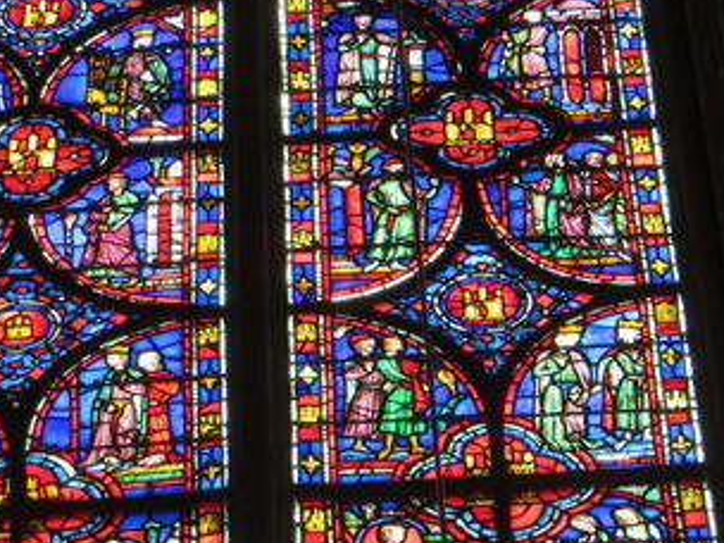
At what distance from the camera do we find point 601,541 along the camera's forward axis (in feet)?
26.1

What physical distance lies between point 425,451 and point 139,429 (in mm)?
928

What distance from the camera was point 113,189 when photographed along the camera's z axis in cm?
895

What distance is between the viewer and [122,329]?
8.55 metres

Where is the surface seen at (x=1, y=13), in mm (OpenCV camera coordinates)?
(-1311, -939, 9533)

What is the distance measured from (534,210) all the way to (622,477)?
112cm

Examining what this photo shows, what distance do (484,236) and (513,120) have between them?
21.2 inches

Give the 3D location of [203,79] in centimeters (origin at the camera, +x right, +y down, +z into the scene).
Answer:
(-56, -68, 922)

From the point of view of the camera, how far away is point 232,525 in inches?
316

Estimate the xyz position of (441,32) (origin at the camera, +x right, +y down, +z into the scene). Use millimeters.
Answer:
(285, -853, 9276)

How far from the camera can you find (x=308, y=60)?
9229 mm

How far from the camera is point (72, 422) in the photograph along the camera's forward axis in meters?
8.35

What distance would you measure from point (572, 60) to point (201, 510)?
2.22m

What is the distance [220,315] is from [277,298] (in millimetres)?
196

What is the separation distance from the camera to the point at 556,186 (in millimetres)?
8809

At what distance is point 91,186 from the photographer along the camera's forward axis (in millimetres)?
8961

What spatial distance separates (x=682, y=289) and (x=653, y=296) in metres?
0.10

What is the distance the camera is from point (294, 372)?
8.38 meters
